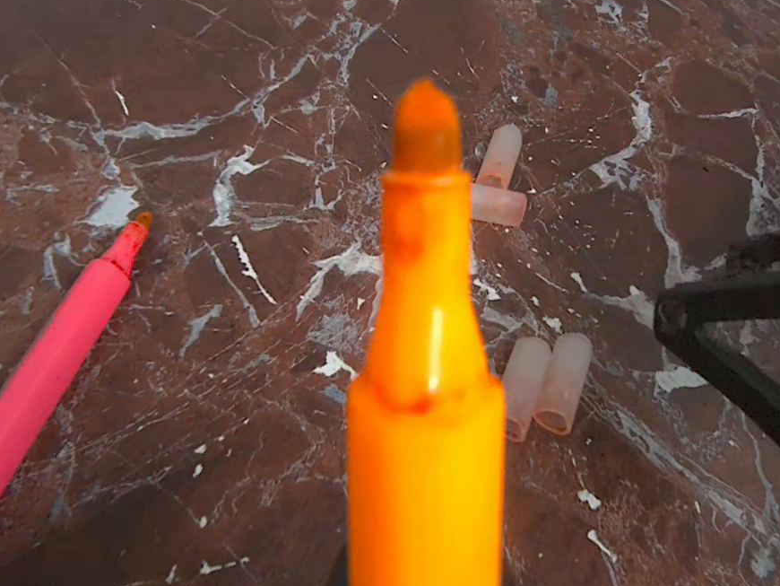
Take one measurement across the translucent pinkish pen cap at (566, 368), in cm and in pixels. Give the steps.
Actual size: about 3.8 cm
Opposite edges: (549, 431), (577, 334)
Size in the image = sqrt((577 - 549)^2 + (431 - 334)^2) = 101 px
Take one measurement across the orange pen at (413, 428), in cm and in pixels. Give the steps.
Actual size: about 1.5 cm
Opposite edges: (348, 428), (504, 428)
Size in the image = 504 - 348 = 156 px
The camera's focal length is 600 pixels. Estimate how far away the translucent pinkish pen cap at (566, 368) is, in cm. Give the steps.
Depth = focal length * actual size / size in the image = 600 * 3.8 / 101 = 22.6 cm
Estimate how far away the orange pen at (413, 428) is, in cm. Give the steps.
Depth = focal length * actual size / size in the image = 600 * 1.5 / 156 = 5.8 cm
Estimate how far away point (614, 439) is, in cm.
24.0
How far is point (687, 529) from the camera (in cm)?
22.9
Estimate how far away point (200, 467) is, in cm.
19.0
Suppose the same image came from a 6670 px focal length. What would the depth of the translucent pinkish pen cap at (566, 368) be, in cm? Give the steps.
Depth = focal length * actual size / size in the image = 6670 * 3.8 / 101 = 251.0 cm
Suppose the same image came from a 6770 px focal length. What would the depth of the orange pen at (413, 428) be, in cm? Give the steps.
Depth = focal length * actual size / size in the image = 6770 * 1.5 / 156 = 65.1 cm
